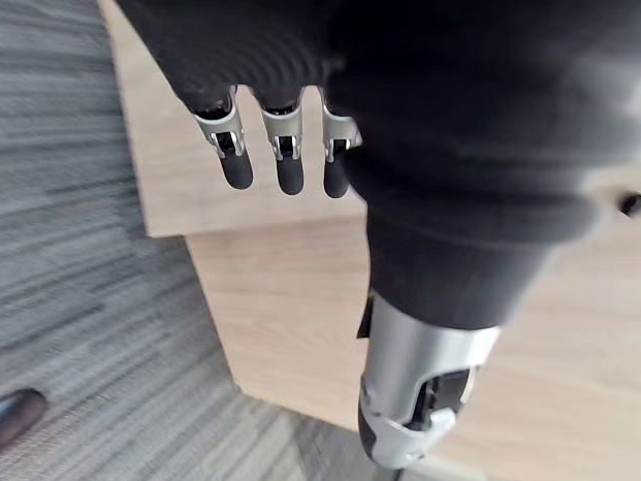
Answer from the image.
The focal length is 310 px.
is the point at (422,219) more distant from the lens than the point at (551,435)
Answer:
No
is the point at (626,253) more distant from the lens than the point at (319,359)
Answer:
No
is the point at (39,268) more distant from the lens than the point at (555,244)
Answer:
Yes
Depth estimate for the point at (63,270), please. I need it in metres.
Answer:
Close to 0.564 m.
